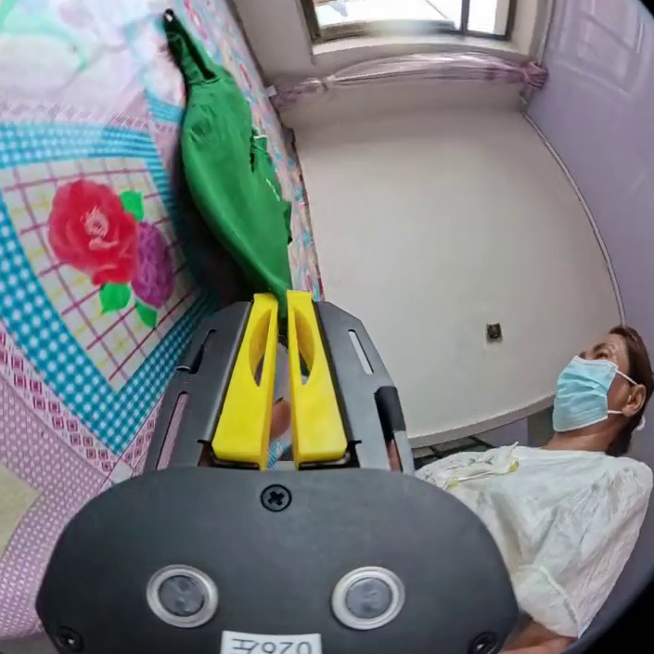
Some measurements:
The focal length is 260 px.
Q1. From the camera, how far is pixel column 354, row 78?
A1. 128 cm

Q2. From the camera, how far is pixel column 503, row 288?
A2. 163 cm

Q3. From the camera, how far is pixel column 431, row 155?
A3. 166 cm

